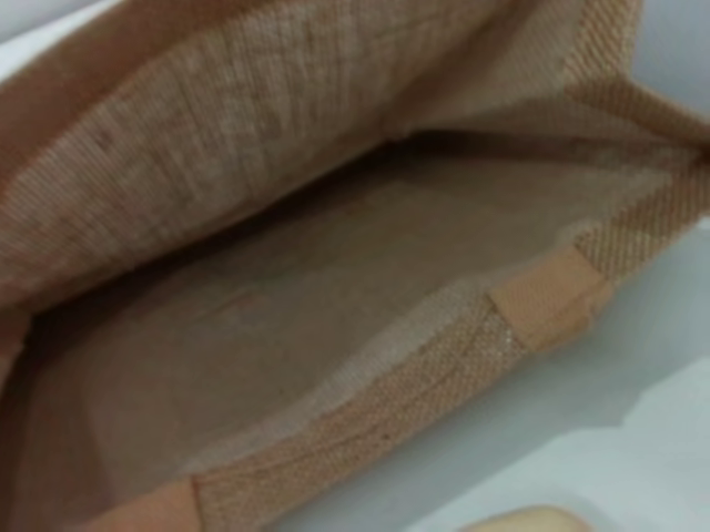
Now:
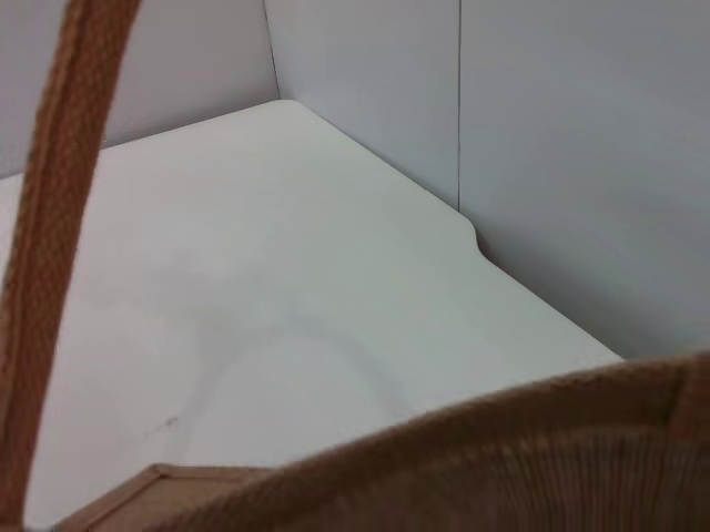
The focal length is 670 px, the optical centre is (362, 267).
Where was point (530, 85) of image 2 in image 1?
out of view
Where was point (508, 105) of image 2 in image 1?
out of view
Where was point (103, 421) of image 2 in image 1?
out of view
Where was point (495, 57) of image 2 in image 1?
out of view
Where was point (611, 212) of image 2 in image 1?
out of view
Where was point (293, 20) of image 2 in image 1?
out of view
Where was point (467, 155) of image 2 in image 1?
out of view
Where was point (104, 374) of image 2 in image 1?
out of view
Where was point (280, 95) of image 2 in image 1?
out of view
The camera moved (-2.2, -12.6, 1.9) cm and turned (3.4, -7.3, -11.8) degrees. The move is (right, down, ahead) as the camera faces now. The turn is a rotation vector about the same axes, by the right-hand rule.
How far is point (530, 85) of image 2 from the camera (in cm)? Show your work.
Same point in image 1: out of view, so can't triangulate
Depth by eye ≈ 47.0 cm
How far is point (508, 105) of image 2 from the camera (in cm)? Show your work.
Same point in image 1: out of view, so can't triangulate
Depth by eye ≈ 50.0 cm
